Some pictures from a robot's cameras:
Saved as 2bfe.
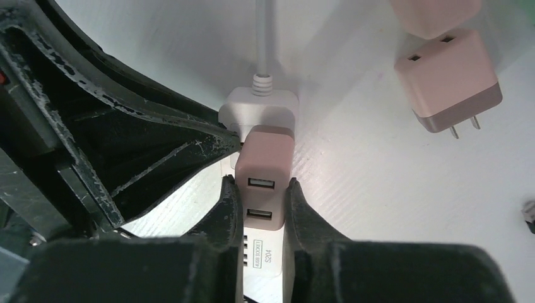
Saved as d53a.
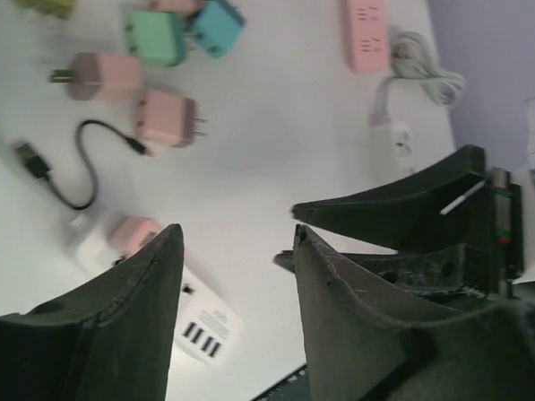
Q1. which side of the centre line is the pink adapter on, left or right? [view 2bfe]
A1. right

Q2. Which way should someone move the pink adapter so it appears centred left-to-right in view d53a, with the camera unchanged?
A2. right

